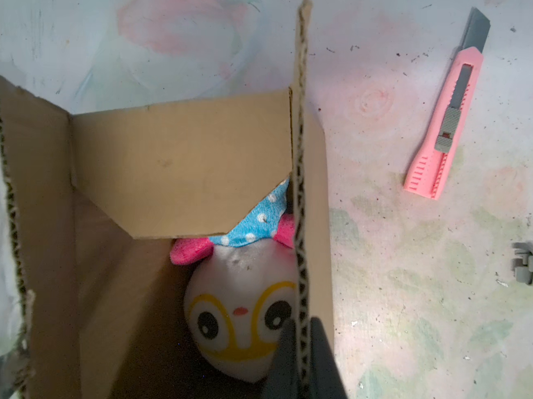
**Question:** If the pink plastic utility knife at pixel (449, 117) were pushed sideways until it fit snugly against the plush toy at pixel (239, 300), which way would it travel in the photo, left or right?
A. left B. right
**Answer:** A

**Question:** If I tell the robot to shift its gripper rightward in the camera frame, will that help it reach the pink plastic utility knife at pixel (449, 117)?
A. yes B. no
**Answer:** A

